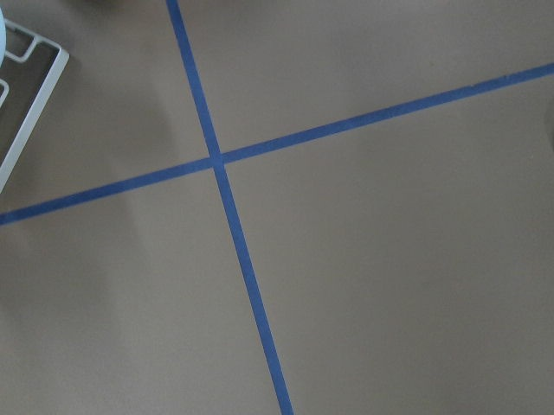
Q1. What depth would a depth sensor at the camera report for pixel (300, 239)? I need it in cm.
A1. 36.0 centimetres

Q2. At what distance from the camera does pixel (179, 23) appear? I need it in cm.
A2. 36.1 centimetres

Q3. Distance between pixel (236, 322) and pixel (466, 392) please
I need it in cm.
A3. 21.5 centimetres

